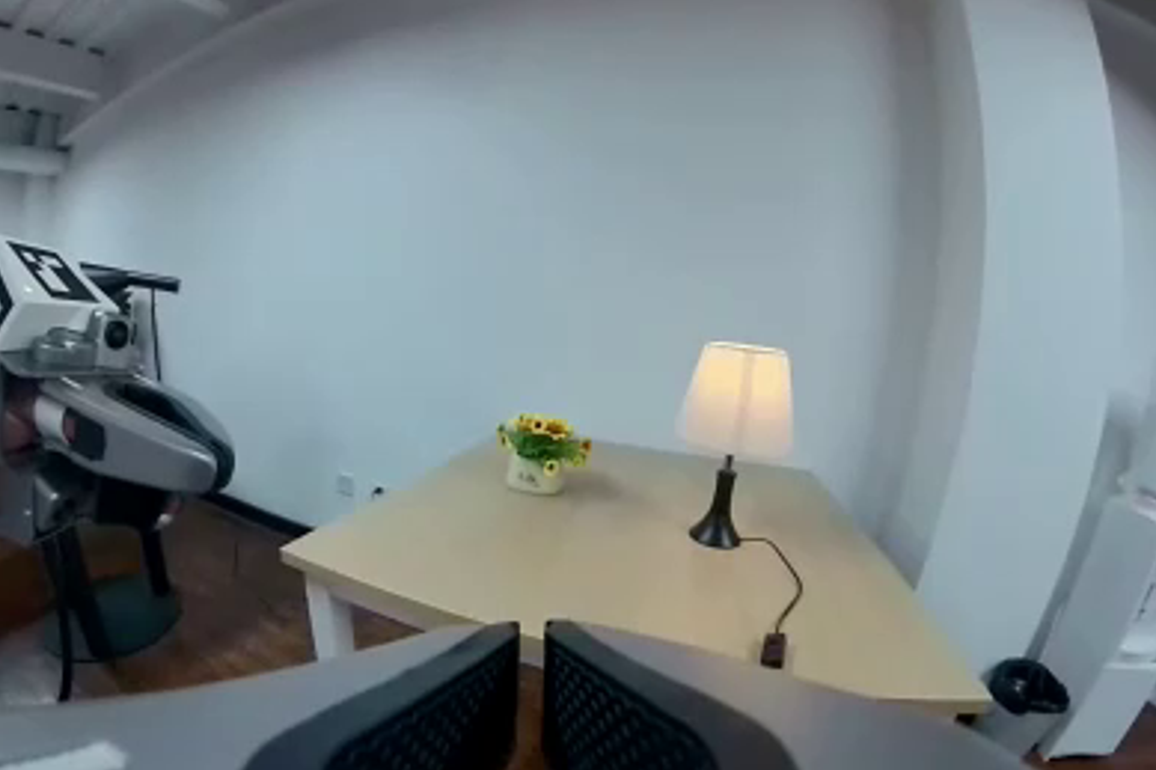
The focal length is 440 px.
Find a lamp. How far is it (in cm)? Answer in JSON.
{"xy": [738, 411], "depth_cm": 66.4}
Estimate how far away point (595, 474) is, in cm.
111.9
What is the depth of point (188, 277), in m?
1.991
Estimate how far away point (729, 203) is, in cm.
122.1
